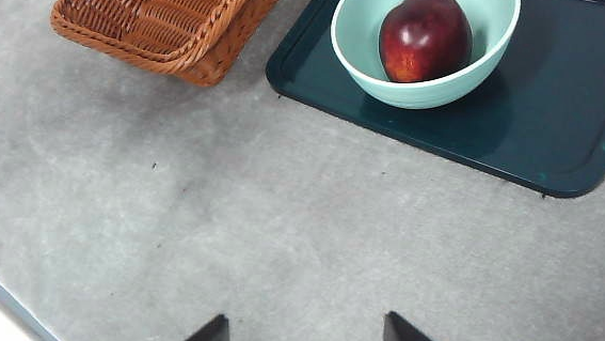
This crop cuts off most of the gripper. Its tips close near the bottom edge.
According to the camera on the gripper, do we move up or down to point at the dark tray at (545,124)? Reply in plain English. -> It has to go up to point at the dark tray.
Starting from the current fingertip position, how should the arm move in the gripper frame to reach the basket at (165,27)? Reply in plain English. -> Shift 134 mm left, 71 mm up and 400 mm forward.
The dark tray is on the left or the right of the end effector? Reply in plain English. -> The answer is right.
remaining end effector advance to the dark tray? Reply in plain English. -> Roughly 212 mm.
